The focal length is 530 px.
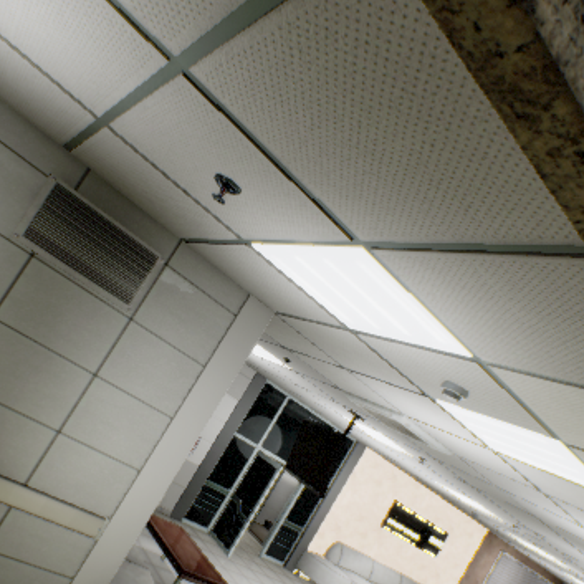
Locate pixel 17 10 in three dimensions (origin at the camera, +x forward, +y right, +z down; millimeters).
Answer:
(2050, -1067, -1068)

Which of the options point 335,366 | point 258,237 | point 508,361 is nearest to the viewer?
point 508,361

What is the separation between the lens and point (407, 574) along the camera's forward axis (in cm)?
1354

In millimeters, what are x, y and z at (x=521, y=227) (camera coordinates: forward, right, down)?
(1630, 630, -166)

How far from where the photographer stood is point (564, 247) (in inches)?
64.4

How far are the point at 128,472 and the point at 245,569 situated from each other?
658cm

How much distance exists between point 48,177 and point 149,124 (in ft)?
4.64

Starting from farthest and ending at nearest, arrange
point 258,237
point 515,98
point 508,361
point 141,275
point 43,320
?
point 141,275 → point 43,320 → point 258,237 → point 508,361 → point 515,98

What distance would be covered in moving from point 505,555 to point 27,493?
15881 mm

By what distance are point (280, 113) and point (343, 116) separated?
24 cm

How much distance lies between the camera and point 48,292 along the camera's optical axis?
345 centimetres

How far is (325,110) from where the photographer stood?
161cm

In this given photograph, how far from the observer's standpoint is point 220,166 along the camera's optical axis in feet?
7.71

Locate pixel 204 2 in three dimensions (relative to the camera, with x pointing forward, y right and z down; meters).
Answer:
(1.47, -0.24, -0.74)

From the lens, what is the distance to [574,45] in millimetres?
1031

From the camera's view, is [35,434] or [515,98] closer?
[515,98]

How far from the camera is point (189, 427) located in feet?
13.5

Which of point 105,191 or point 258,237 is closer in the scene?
point 258,237

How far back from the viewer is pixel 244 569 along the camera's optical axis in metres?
9.19

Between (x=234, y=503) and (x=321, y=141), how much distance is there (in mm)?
9752

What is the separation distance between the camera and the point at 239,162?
2.22m

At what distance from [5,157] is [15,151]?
3.0 inches

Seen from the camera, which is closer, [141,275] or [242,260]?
[242,260]
